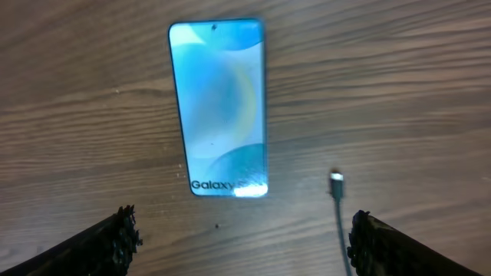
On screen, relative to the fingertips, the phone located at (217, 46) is higher.
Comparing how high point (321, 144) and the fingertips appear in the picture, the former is higher.
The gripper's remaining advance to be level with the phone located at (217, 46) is 13 centimeters.
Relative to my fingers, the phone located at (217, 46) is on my left.
